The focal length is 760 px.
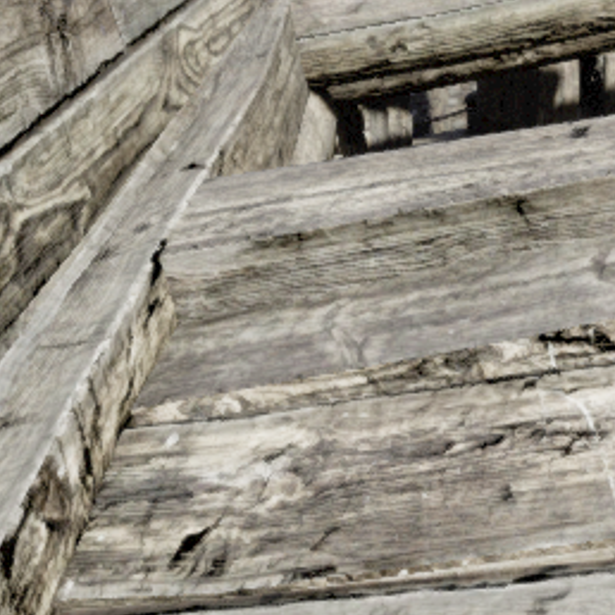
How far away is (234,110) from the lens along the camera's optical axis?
242 centimetres

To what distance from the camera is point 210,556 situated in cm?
113

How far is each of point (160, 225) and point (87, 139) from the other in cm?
28

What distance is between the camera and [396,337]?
142 centimetres

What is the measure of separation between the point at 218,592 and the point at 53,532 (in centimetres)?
27

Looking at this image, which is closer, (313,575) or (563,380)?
(313,575)

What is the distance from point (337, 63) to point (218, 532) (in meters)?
2.98

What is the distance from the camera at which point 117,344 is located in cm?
146

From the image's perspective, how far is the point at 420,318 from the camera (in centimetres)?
145

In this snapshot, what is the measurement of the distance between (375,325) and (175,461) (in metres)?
0.45

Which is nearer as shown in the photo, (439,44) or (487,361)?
(487,361)

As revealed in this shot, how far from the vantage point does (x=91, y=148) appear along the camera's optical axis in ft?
6.26

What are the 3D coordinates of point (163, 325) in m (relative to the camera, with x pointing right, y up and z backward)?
(-0.29, -0.05, -1.68)

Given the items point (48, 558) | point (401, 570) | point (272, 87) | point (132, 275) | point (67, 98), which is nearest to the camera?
point (401, 570)

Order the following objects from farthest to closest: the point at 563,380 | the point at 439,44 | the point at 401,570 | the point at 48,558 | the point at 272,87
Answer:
the point at 439,44
the point at 272,87
the point at 563,380
the point at 48,558
the point at 401,570

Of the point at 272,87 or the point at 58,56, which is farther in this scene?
the point at 272,87

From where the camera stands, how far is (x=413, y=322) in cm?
145

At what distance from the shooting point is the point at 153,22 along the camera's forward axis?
243 centimetres

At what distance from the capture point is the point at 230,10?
3193mm

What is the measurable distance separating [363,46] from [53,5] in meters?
2.04

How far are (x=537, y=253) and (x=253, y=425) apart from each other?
67 centimetres

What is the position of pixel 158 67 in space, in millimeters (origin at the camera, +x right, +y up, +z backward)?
(-398, 647, -2390)

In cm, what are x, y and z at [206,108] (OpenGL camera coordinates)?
(-29, 58, -252)
